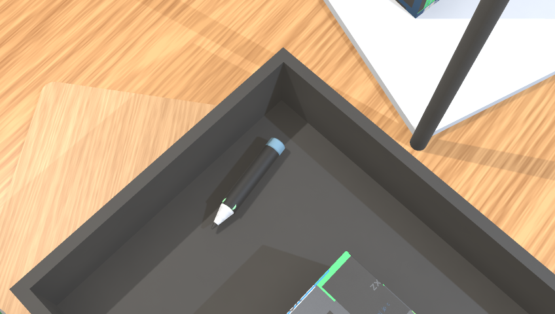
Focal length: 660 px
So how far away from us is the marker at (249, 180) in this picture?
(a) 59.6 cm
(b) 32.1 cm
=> (a) 59.6 cm
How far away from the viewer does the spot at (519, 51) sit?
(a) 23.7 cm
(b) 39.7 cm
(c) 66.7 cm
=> (c) 66.7 cm
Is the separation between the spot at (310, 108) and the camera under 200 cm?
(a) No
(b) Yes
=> (b) Yes
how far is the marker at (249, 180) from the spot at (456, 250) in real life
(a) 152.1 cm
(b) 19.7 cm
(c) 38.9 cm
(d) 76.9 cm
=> (b) 19.7 cm
